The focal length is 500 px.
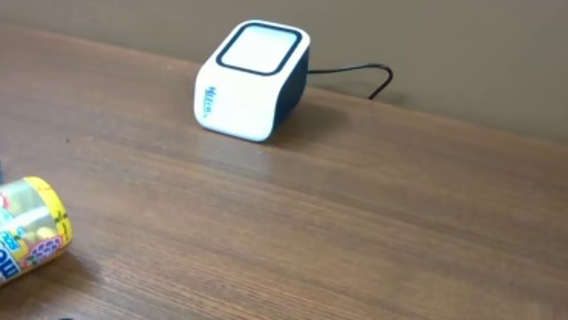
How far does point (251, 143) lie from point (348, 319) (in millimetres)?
237

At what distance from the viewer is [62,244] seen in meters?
0.332

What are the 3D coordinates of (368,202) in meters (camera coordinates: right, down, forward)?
(0.074, 0.037, 0.429)

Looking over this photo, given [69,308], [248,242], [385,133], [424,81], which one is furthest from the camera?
[424,81]

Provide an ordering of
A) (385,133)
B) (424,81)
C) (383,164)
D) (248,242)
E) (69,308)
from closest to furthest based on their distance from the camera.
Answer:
1. (69,308)
2. (248,242)
3. (383,164)
4. (385,133)
5. (424,81)

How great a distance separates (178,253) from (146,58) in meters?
0.407

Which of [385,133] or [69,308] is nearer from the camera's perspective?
[69,308]

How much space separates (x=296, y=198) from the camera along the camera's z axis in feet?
1.404

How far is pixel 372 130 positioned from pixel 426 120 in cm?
7.9

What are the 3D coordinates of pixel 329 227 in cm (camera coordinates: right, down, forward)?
(3.8, 5.4, 39.6)

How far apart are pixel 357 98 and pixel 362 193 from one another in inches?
8.35

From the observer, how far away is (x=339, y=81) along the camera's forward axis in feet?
2.093

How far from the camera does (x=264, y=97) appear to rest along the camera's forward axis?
484mm

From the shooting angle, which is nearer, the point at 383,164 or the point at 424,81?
the point at 383,164

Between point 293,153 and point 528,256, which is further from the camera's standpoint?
point 293,153

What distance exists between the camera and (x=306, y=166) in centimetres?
47.4

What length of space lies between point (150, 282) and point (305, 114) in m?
0.294

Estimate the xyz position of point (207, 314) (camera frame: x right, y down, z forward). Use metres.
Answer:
(-0.047, 0.096, 0.314)

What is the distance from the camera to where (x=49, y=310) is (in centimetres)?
31.3

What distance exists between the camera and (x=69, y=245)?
0.363 m

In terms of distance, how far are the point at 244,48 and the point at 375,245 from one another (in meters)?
0.262

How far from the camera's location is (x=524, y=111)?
0.565 metres

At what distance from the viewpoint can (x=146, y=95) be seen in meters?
0.591
